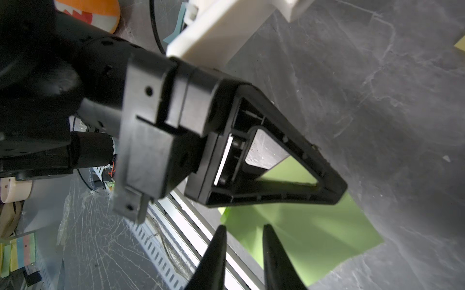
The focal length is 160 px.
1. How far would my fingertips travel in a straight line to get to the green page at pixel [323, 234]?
5.6 cm
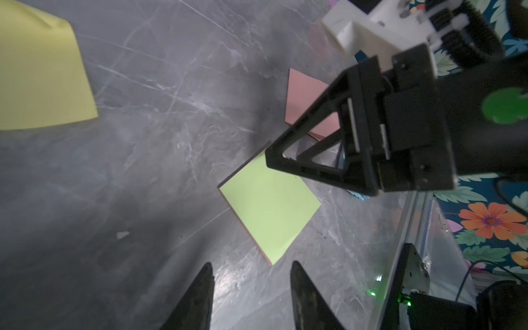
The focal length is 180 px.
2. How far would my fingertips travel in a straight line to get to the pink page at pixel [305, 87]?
21.6 cm
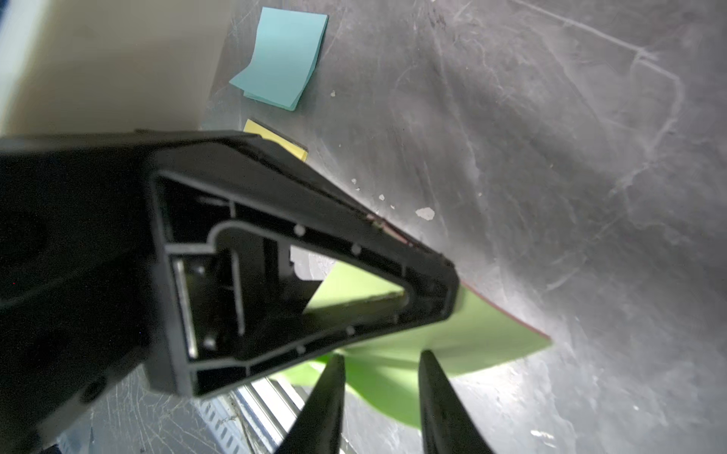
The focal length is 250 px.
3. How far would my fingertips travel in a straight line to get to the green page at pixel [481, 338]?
3.9 cm
